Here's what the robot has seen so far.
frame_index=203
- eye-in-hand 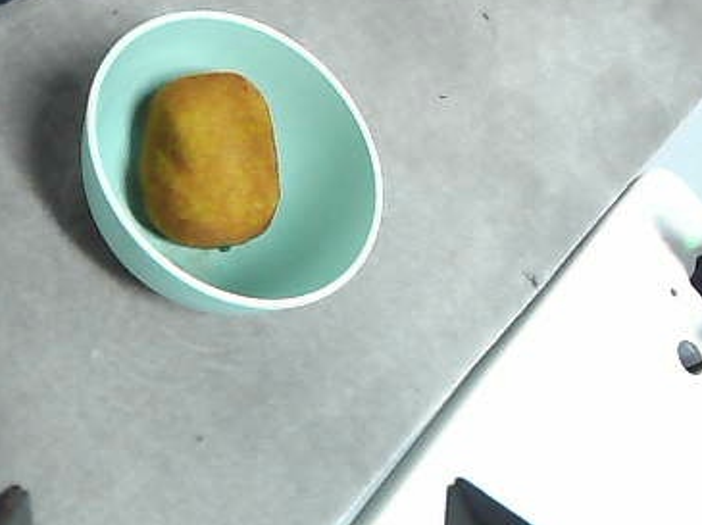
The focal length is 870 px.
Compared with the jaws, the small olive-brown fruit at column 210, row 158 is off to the left.
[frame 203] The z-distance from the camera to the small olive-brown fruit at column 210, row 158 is 32.4cm.
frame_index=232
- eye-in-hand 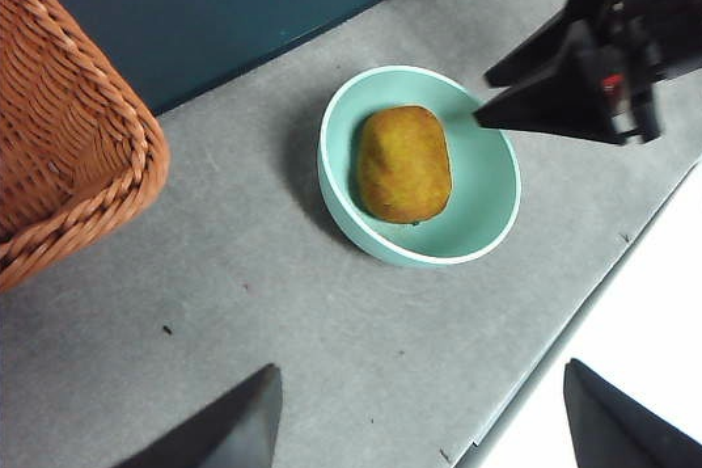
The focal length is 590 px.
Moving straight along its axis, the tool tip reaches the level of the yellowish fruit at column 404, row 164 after 21.6cm.
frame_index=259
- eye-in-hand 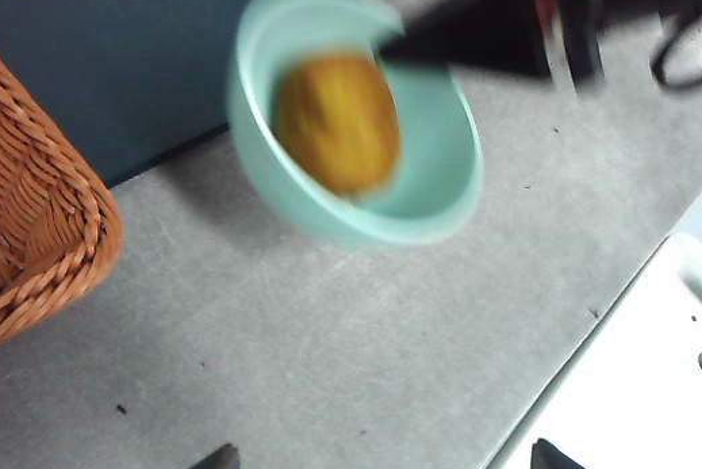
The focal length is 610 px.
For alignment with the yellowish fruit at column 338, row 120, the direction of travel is left.
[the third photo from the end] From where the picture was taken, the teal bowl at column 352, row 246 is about 33.8cm away.
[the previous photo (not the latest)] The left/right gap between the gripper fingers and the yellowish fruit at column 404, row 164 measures 1.3cm left.
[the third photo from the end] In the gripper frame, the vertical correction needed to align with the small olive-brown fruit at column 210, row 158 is 0.6cm up.
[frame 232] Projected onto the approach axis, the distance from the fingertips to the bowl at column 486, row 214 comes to 23.2cm.
